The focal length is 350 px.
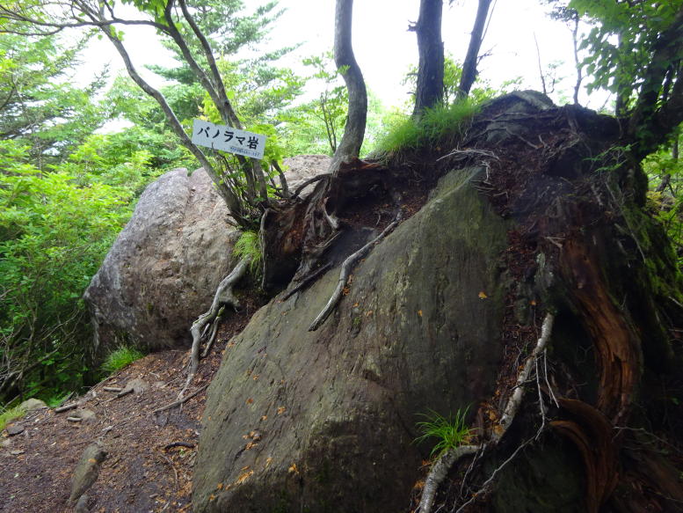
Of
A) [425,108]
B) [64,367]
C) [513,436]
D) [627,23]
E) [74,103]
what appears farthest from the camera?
[74,103]

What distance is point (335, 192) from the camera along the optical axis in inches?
156

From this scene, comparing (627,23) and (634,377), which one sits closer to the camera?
(634,377)

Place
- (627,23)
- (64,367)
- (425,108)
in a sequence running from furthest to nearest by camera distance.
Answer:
(64,367), (425,108), (627,23)

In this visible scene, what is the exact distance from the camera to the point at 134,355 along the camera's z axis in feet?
18.7

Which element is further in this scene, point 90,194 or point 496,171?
point 90,194

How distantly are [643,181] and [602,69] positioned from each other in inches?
35.7

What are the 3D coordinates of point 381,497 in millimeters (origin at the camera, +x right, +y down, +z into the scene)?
(228, 1388, 2010)

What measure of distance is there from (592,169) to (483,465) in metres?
2.13

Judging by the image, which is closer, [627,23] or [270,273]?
[627,23]

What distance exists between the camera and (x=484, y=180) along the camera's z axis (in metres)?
2.82

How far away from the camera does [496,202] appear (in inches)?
107

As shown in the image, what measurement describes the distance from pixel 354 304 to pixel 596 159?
203 cm

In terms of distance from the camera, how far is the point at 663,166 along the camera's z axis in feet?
8.36

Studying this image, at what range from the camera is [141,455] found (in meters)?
3.23

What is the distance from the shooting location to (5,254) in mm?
6609

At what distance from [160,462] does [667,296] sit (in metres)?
4.20

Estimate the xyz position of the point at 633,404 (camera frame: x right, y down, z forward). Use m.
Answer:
(1.63, 0.82, 1.94)

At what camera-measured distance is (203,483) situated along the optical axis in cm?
259

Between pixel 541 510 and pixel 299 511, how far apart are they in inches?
53.5

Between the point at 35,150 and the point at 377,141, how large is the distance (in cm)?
1438

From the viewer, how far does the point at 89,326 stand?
6965 mm

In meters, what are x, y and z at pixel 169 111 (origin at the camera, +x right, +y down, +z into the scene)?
(-2.13, -1.79, 4.32)
